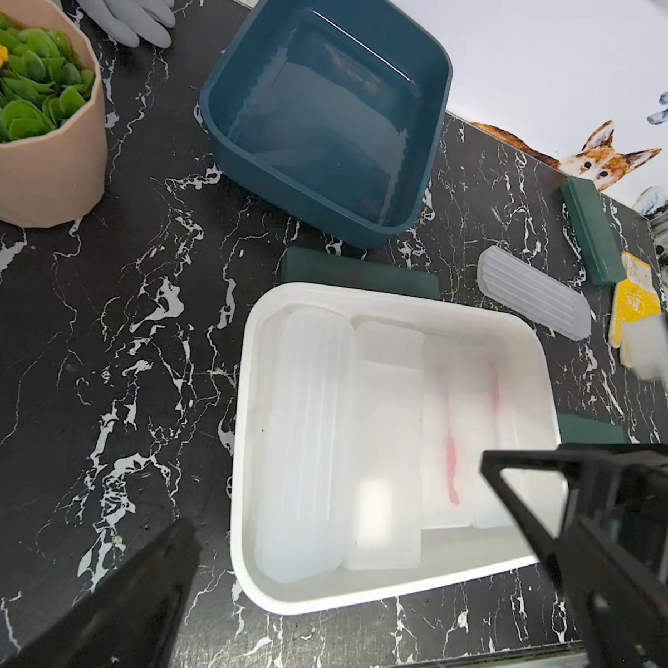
**Please report the left/right offset of the white storage box at pixel (463, 553) from the gripper. (Unit: centimeters) No need to be exact. Format: JSON Use signs: + is left.**
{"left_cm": -8}

**What's the depth of the white storage box at pixel (463, 553) in this frame? (Unit: centimeters) No need to be exact. Format: JSON**
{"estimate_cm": 37}

